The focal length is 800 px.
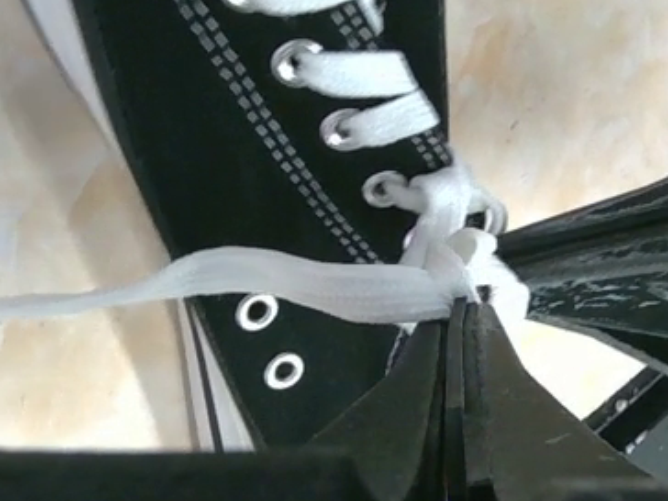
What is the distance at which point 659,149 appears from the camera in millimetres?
309

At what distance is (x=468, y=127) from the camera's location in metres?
0.237

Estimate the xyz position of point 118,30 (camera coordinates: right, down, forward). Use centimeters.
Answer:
(-3.5, -3.7, 13.7)

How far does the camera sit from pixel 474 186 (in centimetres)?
17.0

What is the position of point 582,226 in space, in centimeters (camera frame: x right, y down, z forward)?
(5.5, -0.5, 16.8)

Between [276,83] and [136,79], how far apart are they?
24 millimetres

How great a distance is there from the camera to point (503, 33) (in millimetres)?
233

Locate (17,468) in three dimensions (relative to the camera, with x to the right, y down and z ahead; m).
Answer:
(-0.013, 0.009, 0.037)

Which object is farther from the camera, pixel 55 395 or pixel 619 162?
pixel 619 162

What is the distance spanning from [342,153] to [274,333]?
4.2 cm

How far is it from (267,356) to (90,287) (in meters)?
0.042

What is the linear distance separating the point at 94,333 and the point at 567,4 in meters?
0.171

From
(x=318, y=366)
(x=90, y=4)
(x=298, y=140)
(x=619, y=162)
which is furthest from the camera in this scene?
(x=619, y=162)

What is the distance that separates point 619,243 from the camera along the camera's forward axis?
0.532 ft

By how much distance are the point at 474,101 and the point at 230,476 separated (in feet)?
0.697

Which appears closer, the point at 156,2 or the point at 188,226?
the point at 156,2

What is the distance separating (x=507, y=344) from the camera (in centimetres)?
12.0

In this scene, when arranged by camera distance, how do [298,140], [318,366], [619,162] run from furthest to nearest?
1. [619,162]
2. [318,366]
3. [298,140]

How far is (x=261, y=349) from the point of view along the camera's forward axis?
0.176m

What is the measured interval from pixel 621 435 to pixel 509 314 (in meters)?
0.240

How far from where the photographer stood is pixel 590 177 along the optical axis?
285mm

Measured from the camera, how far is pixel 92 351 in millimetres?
189

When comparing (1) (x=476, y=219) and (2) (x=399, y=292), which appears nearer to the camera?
(2) (x=399, y=292)
